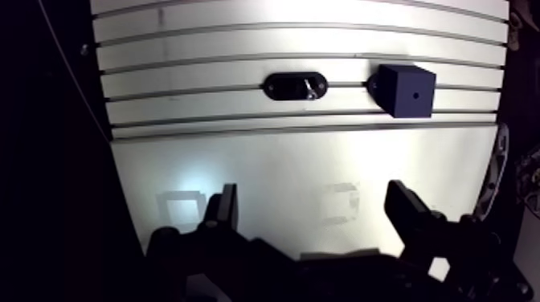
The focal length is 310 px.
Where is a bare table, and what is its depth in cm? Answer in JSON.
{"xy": [240, 161], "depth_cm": 54.3}
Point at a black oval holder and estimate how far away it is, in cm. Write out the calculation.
Location: (281, 85)
Edges: (260, 86), (328, 86)
Size in the image = 328 − 260 = 68 px
Physical size ≈ 11.0 cm
Depth = focal length × physical size ÷ size in the image = 310 × 11.0 ÷ 68 = 50.1 cm
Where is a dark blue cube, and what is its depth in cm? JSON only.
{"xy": [408, 91], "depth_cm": 43.3}
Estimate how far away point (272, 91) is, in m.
0.49
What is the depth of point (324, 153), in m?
0.55
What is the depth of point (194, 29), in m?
0.46
